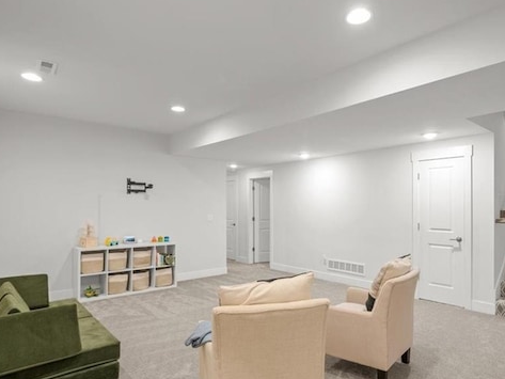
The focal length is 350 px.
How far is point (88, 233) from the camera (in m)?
5.188
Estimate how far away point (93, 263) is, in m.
5.055
